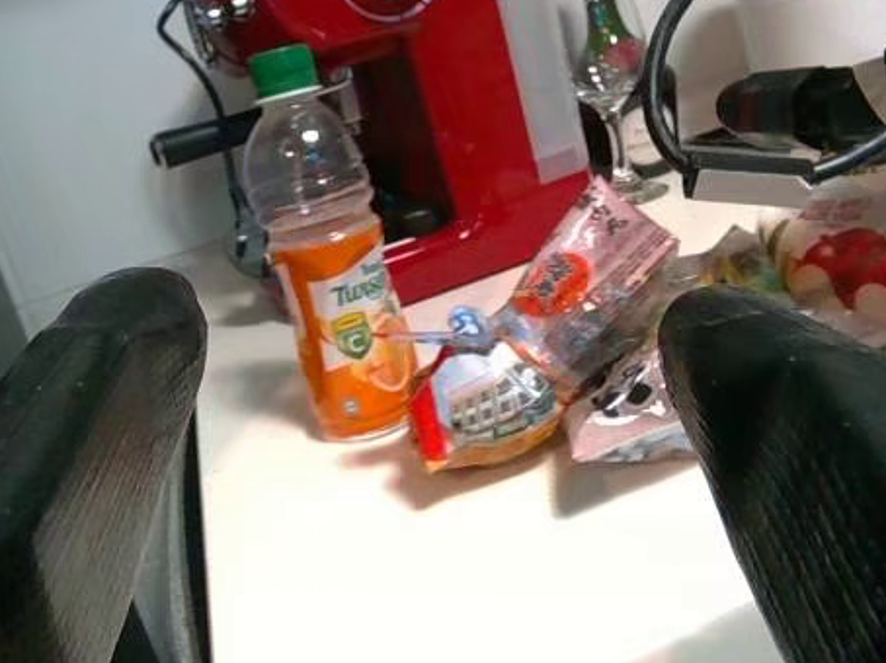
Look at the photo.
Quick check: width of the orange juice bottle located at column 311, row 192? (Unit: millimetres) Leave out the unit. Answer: 52
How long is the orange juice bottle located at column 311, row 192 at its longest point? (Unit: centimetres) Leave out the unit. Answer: 18.0
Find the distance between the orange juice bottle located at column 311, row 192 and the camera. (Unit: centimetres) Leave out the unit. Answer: 35.3
